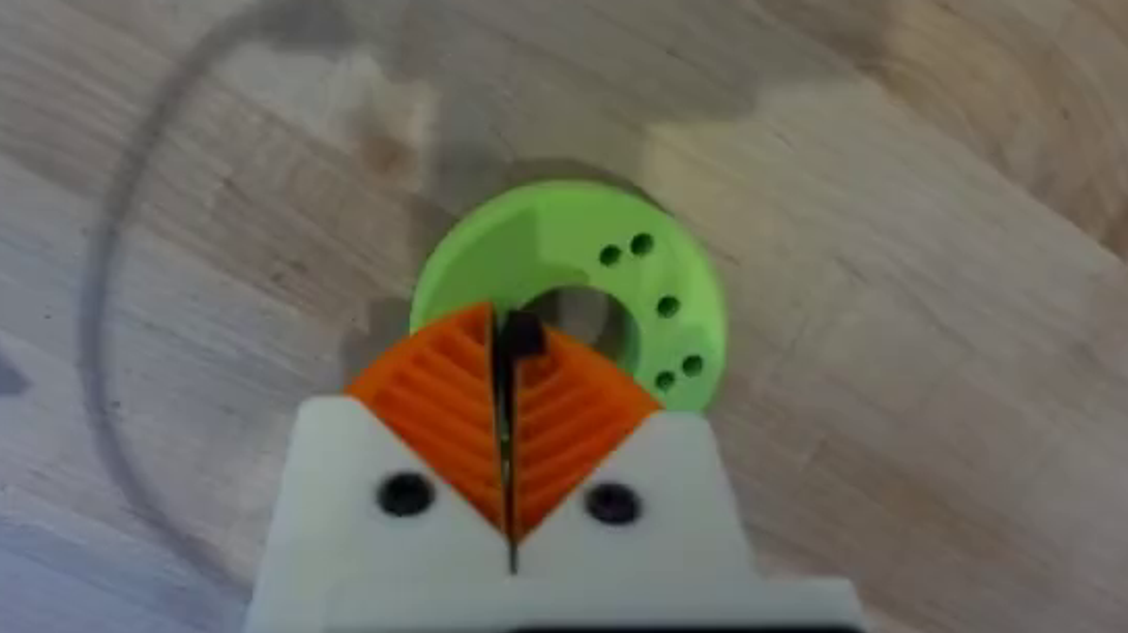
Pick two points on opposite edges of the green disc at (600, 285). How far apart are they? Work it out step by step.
Real size ~ 7.6 cm
Edges: (442, 238), (724, 322)
Size in the image = sqrt((724 - 442)**2 + (322 - 238)**2) = 294 px
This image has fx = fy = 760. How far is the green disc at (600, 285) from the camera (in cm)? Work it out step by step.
Distance = focal length * real size / size in the image = 760 * 7.6 / 294 = 19.6 cm
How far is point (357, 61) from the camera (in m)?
0.195
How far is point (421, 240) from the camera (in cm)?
21.1
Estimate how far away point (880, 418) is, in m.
0.241
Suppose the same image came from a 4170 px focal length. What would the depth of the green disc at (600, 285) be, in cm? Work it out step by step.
Distance = focal length * real size / size in the image = 4170 * 7.6 / 294 = 107.8 cm
